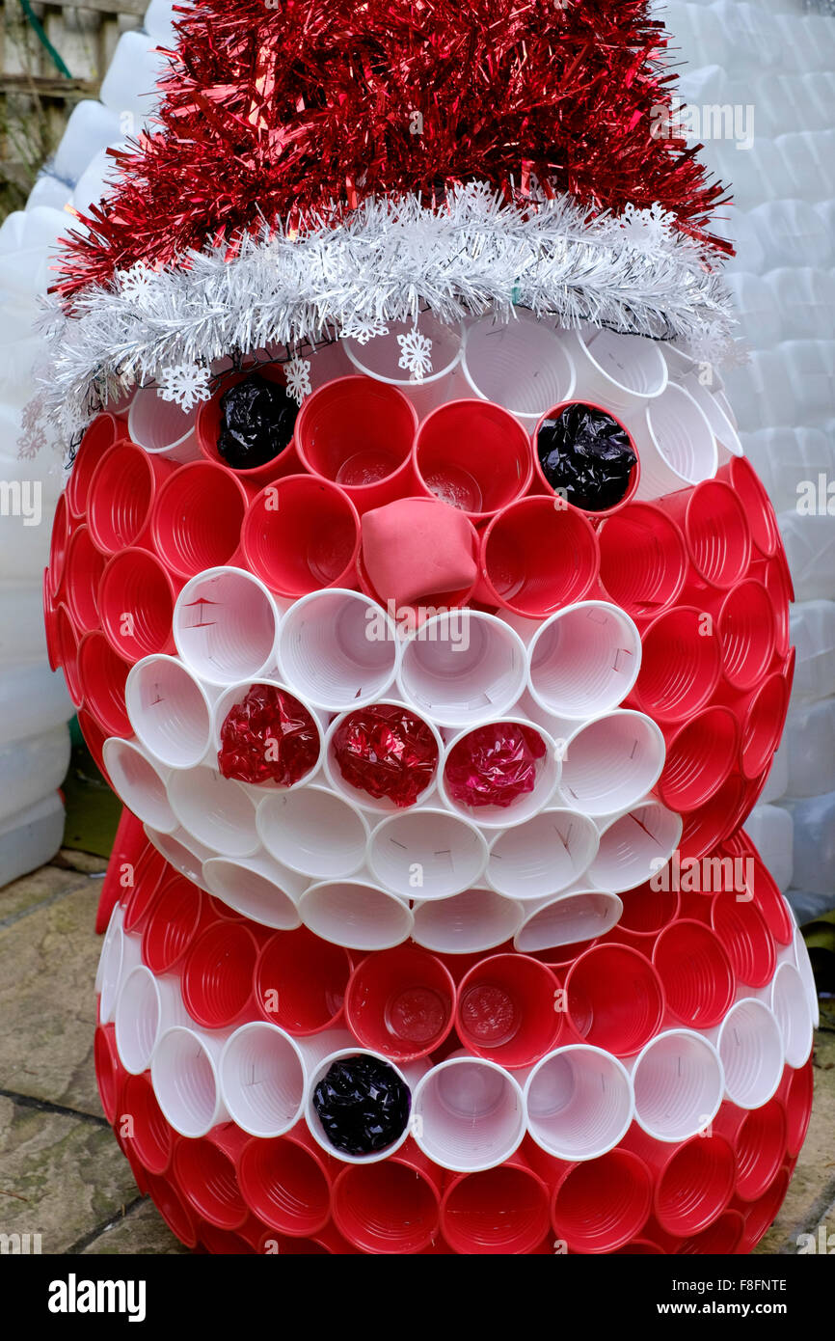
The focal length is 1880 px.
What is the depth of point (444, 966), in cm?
106.5
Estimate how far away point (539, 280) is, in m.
0.99
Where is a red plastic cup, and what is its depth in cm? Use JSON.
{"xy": [360, 439], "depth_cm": 104.1}
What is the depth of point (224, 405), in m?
1.03
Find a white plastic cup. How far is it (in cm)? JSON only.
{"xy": [463, 668], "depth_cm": 102.3}
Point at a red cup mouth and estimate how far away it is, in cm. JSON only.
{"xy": [473, 457], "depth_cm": 103.0}
